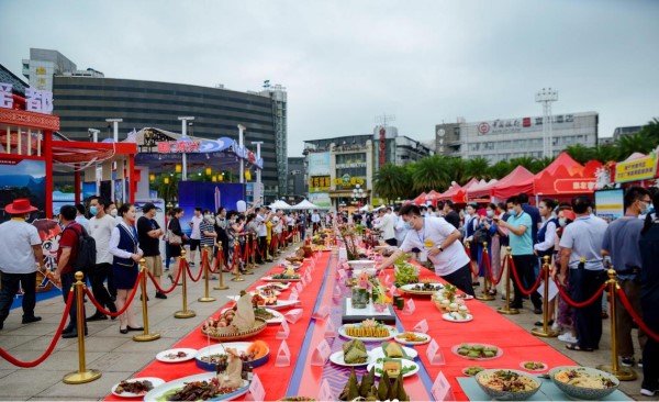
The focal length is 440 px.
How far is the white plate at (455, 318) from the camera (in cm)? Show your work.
Endpoints: (441, 317), (473, 318)
Real size ≈ 29.1 cm
Size in the image = √((473 - 441)² + (318 - 317)²) = 32 px
Depth = focal length × real size / size in the image = 440 × 29.1 / 32 = 400.1 cm
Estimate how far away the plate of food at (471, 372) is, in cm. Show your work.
Endpoints: (462, 372), (484, 369)
Real size ≈ 13.7 cm
Size in the image = √((484 - 462)² + (372 - 369)²) = 22 px
Depth = focal length × real size / size in the image = 440 × 13.7 / 22 = 274.0 cm
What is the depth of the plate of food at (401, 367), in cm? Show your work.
Endpoints: (367, 366), (419, 368)
Real size ≈ 31.6 cm
Size in the image = √((419 - 367)² + (368 - 366)²) = 52 px
Depth = focal length × real size / size in the image = 440 × 31.6 / 52 = 267.4 cm
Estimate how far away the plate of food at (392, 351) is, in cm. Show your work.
Endpoints: (368, 352), (417, 351)
Real size ≈ 33.2 cm
Size in the image = √((417 - 368)² + (352 - 351)²) = 49 px
Depth = focal length × real size / size in the image = 440 × 33.2 / 49 = 298.1 cm
